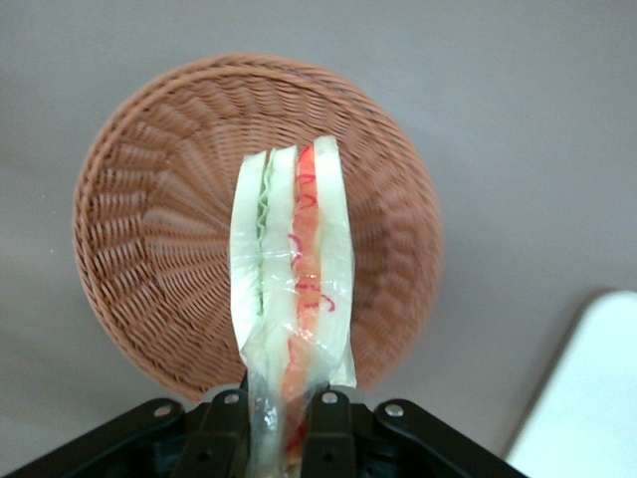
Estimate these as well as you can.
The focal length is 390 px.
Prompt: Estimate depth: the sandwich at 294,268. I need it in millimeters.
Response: Its depth is about 140 mm.

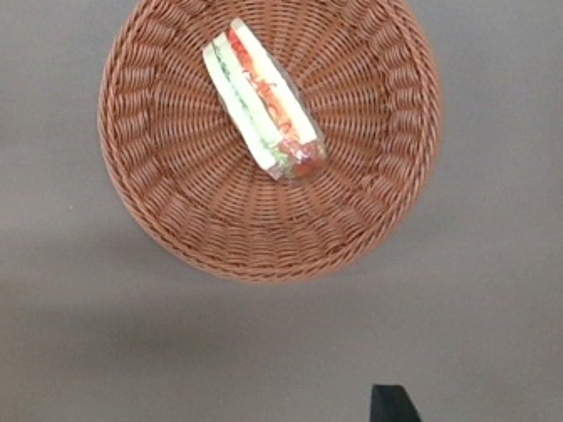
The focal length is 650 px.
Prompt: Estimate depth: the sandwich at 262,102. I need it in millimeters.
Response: Its depth is about 506 mm.

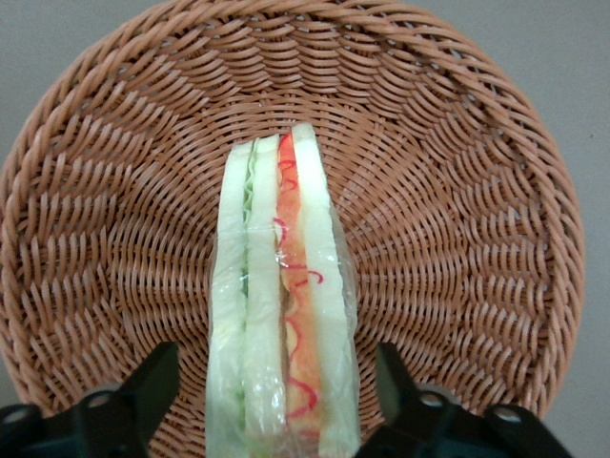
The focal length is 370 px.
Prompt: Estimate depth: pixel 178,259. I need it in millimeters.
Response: Its depth is about 221 mm.

